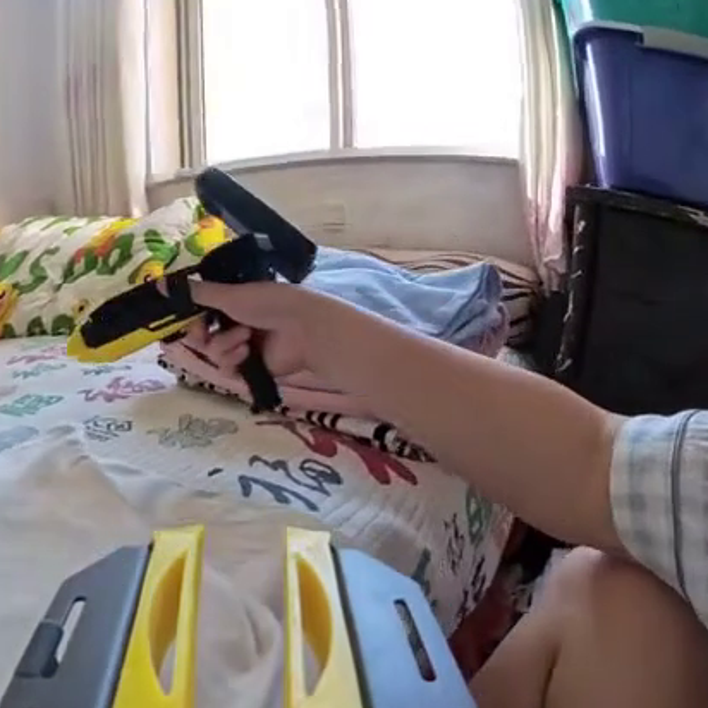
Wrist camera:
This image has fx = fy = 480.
Is the spot at pixel (463, 251) more distant from the camera than 480 cm? (yes/no)
no
Give me the depth of the spot at pixel (650, 384). Use centimetres. Digits only.
112.4
Check: the spot at pixel (100, 526) nearer than 38 cm to camera? (yes/no)
yes
Which of the spot at pixel (387, 210) and the spot at pixel (342, 512) is at the front, depth-wise?
spot at pixel (342, 512)
Camera-to-spot at pixel (258, 703) range? Use centimetres. Digits only.
21.7
For the log: distance between the spot at pixel (54, 344) and the spot at pixel (100, 526)? Use centimetres. Digits only.
129.5
